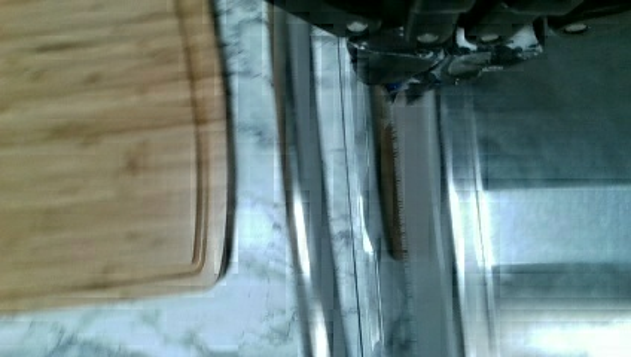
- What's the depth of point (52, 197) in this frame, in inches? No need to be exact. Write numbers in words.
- Fifteen inches
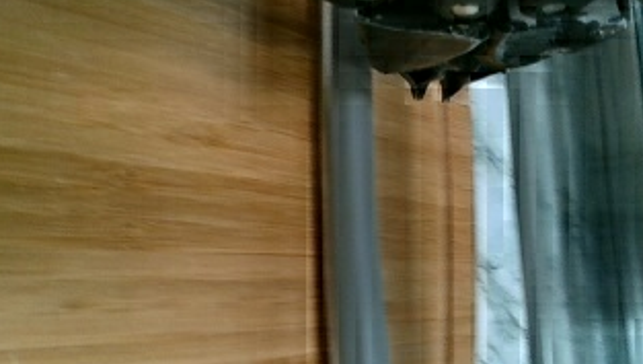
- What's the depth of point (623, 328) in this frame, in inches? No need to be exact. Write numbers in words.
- Twelve inches
